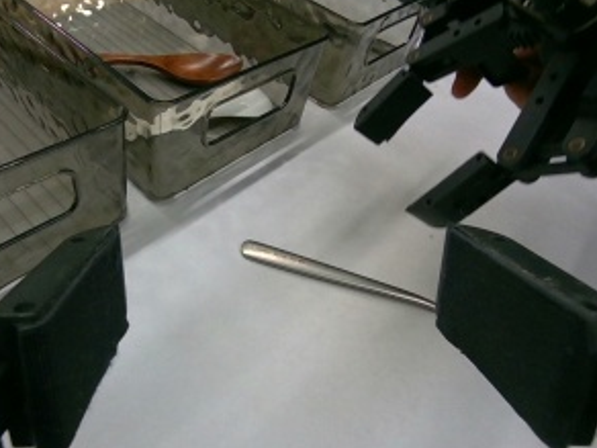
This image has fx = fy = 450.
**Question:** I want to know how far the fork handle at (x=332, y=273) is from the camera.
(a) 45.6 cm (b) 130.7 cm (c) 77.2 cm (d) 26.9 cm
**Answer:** (d) 26.9 cm

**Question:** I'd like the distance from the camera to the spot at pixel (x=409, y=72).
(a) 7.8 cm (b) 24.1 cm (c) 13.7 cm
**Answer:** (b) 24.1 cm

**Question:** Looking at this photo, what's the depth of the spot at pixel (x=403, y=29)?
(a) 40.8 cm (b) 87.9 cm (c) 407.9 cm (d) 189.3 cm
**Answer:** (a) 40.8 cm

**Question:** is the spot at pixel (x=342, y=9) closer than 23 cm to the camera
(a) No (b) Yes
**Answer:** (a) No

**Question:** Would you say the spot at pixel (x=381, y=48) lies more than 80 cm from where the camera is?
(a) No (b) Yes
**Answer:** (a) No

